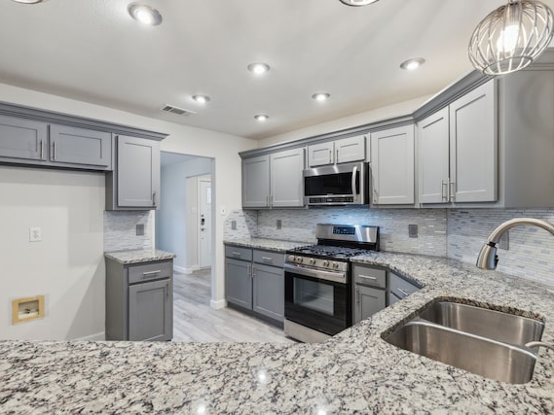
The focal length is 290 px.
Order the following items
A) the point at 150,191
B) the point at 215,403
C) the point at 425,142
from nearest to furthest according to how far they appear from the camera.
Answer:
the point at 215,403 → the point at 425,142 → the point at 150,191

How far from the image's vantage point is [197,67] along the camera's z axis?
220 centimetres

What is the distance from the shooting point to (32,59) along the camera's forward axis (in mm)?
2024

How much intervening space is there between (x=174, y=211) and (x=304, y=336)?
14.2ft

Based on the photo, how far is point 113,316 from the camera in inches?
110

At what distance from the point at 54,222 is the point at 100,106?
1.24 meters

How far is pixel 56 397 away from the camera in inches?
24.1

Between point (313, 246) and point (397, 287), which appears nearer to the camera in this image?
point (397, 287)

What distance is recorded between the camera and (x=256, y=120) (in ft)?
11.5

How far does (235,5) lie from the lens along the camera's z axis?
1.55m

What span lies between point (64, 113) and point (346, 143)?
8.83ft

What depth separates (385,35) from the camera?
5.96 ft

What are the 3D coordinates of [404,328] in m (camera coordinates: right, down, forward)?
(0.51, 0.48, 1.17)

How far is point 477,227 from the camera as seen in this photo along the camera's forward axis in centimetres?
235

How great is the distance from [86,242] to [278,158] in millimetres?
2371

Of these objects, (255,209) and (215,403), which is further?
(255,209)

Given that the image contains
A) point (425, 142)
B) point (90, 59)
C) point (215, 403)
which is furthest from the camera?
point (425, 142)

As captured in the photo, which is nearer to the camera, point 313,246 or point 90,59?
point 90,59

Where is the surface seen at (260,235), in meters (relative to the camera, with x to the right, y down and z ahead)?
(-0.26, 0.44, 4.44)

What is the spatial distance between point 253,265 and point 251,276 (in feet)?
0.47

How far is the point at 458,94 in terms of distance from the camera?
2046mm

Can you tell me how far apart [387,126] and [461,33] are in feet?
3.40

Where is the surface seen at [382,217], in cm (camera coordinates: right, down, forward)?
(113, 11, 316)
